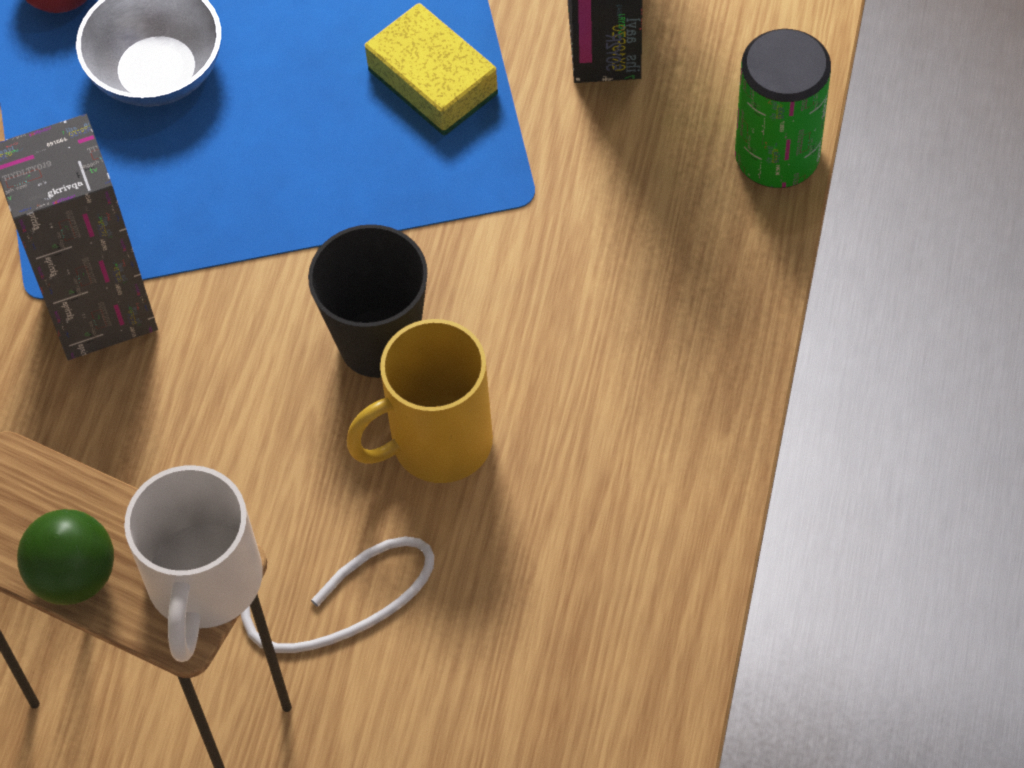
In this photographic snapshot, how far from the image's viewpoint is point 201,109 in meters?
1.980

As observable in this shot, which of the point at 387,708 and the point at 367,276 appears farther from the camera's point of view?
the point at 367,276

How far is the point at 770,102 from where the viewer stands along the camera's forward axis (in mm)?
1828

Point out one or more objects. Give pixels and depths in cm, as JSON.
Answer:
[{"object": "mug", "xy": [189, 538], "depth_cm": 151.1}]

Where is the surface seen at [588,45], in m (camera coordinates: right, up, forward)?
(0.059, 0.263, 1.939)

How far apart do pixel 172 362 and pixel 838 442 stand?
1.070 m

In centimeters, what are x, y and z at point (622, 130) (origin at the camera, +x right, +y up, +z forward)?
(8.7, 19.9, 195.8)

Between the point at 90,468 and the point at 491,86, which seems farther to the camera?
the point at 491,86

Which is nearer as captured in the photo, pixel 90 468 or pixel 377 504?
pixel 90 468

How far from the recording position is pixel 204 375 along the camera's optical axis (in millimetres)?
1864

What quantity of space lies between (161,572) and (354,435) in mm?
343

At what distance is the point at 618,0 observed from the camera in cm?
189.2

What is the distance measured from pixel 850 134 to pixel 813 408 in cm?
37.2

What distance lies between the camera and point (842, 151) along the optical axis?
2.931 metres

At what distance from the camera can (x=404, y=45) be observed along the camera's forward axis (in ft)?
6.430

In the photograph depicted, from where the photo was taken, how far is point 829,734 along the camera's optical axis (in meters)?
2.580

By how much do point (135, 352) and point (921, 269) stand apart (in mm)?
1232

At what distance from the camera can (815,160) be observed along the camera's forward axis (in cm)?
191.4
